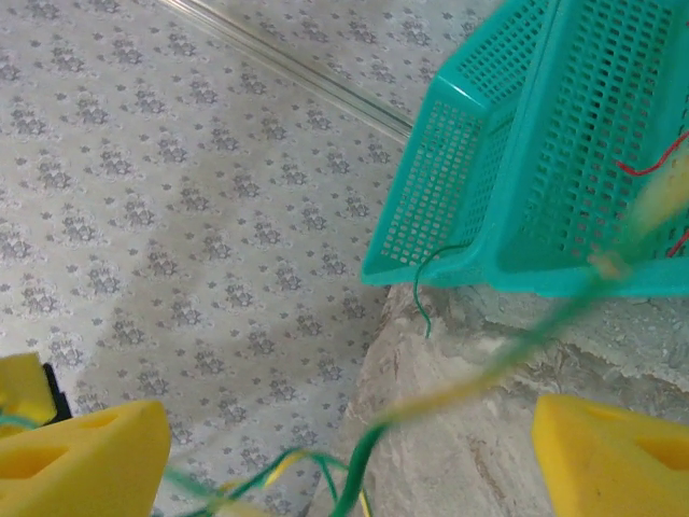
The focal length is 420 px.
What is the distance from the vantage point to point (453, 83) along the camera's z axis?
611 mm

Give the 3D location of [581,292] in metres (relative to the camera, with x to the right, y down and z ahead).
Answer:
(0.122, 0.017, 0.216)

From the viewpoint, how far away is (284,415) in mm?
701

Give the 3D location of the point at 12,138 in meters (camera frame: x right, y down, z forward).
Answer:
(-0.492, -0.178, 0.614)

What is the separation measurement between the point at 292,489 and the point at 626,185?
652 millimetres

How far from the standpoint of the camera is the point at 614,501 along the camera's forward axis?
0.068 meters

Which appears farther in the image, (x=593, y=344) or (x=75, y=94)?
(x=75, y=94)

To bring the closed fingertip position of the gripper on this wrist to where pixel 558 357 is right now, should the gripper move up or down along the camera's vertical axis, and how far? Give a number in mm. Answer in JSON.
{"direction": "down", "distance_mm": 45}

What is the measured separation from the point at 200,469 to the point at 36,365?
549 millimetres

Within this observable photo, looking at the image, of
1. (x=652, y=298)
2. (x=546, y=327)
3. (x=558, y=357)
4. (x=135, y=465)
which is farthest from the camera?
(x=546, y=327)

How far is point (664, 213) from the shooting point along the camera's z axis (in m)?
0.302

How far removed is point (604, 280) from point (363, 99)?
65.2 centimetres

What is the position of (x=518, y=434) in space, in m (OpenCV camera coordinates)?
(0.142, 0.145, 0.344)

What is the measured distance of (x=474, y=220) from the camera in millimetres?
552

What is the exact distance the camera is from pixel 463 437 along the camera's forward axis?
402mm

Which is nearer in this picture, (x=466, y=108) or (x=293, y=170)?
(x=466, y=108)

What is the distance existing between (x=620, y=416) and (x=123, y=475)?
3.69 inches

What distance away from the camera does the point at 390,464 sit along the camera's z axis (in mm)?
495

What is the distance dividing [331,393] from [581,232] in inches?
20.78

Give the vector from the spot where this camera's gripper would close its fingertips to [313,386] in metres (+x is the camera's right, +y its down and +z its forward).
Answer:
(-0.056, 0.183, 0.628)

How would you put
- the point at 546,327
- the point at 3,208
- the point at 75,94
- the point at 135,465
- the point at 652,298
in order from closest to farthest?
the point at 135,465, the point at 652,298, the point at 546,327, the point at 3,208, the point at 75,94

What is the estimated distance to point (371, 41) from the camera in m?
0.648

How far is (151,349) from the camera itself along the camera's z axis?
645 millimetres

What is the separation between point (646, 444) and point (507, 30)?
55.3cm

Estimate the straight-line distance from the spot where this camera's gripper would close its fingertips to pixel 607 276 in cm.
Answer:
17.2

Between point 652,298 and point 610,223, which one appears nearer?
point 652,298

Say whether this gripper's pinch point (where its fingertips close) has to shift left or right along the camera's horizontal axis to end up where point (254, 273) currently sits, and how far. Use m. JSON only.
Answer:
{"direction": "left", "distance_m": 0.154}
